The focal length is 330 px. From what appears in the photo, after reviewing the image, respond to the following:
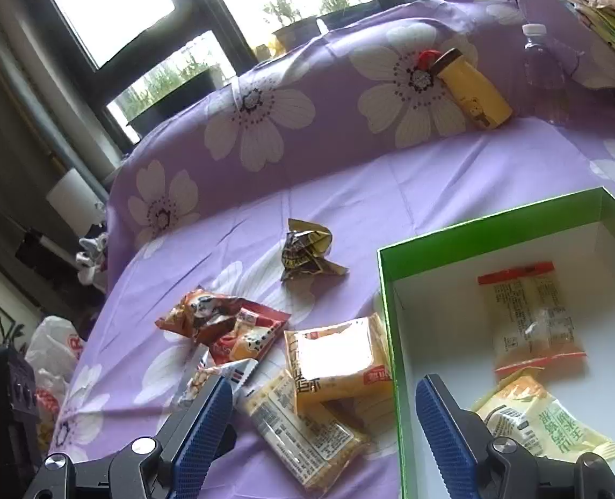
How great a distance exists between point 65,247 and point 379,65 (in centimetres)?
137.1

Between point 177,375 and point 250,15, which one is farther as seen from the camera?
point 250,15

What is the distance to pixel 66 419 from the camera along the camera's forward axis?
0.371m

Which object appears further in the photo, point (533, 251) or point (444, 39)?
point (444, 39)

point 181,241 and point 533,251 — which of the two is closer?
point 533,251

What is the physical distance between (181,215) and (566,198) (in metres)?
0.676

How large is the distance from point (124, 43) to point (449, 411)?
151.5 cm

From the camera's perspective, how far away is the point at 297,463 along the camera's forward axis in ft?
0.647

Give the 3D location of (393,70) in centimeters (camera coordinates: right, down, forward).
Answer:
(13.8, -30.6, 48.5)

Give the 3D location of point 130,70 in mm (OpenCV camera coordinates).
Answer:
(-722, -756, 1070)

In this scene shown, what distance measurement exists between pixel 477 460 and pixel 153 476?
83 millimetres

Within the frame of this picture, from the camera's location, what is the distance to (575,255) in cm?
22.0

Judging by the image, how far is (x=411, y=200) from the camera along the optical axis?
0.382 meters

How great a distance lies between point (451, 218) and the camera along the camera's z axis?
32.0 centimetres

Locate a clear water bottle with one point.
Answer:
(543,66)

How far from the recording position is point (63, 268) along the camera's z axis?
116.9 centimetres

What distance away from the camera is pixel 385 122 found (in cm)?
52.1

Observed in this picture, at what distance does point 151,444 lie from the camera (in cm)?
6.9
